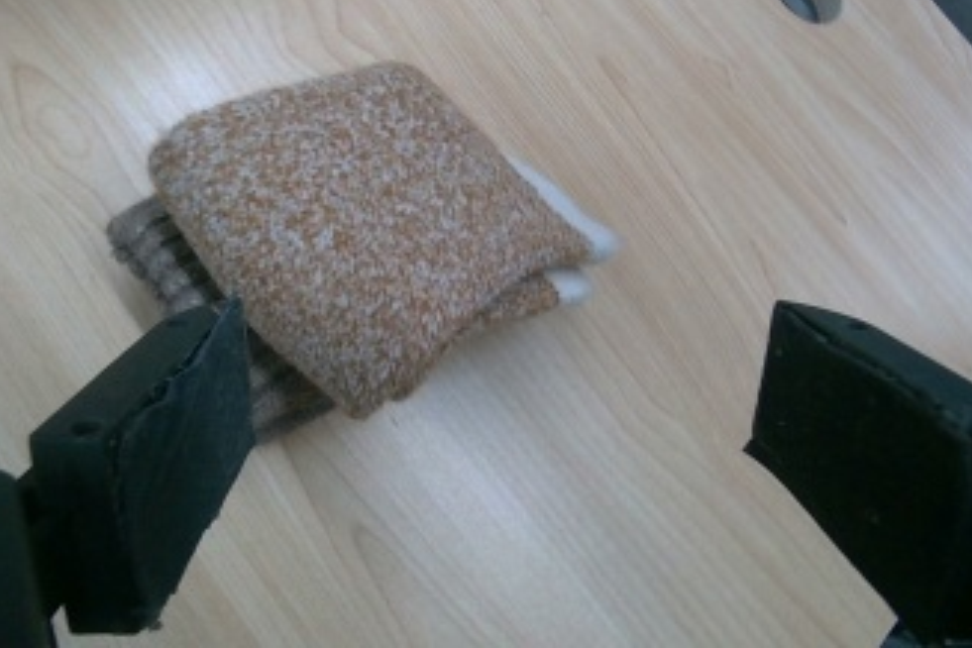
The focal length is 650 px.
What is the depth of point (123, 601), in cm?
6.5
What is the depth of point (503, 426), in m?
0.252
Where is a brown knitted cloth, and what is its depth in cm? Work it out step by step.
Location: (364, 221)
Edges: (238, 102), (465, 329)
Size in the image = √((465 - 238)² + (329 - 102)²) = 321 px
Real size ≈ 8.8 cm
Depth = focal length · real size / size in the image = 650 · 8.8 / 321 = 17.8 cm
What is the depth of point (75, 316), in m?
0.223
